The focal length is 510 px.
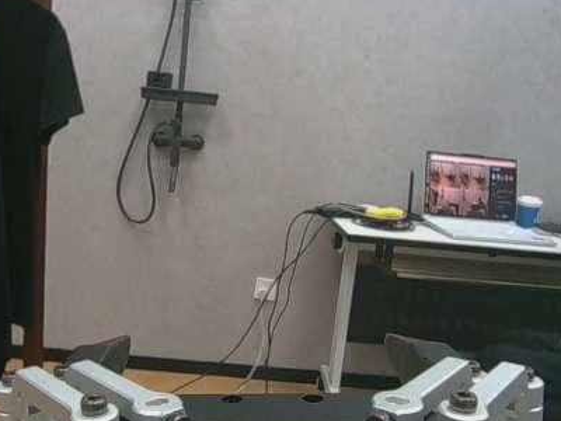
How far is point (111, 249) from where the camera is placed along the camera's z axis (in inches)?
72.52

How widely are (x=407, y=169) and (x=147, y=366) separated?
4.046ft

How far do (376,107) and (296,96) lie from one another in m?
0.290

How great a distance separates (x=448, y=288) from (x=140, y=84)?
4.214 feet

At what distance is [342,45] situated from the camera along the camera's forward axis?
1.829 m

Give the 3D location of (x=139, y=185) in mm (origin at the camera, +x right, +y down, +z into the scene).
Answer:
(-515, -90, 1816)

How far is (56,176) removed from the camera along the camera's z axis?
173.3 centimetres

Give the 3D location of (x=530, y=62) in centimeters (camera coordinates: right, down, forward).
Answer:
(88.3, -52.8, 191.8)

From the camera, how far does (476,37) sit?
1.880 meters

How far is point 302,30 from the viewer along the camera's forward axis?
1802 millimetres

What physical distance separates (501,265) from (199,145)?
1046 mm

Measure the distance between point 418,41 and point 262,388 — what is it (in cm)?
137.5

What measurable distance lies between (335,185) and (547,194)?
789 mm

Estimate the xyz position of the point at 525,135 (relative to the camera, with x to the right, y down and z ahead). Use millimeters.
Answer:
(880, -273, 1959)

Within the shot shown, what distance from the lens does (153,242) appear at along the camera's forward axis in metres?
1.859

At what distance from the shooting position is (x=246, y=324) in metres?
1.957

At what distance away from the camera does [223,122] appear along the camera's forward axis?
5.978 feet

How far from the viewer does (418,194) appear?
1.936 metres
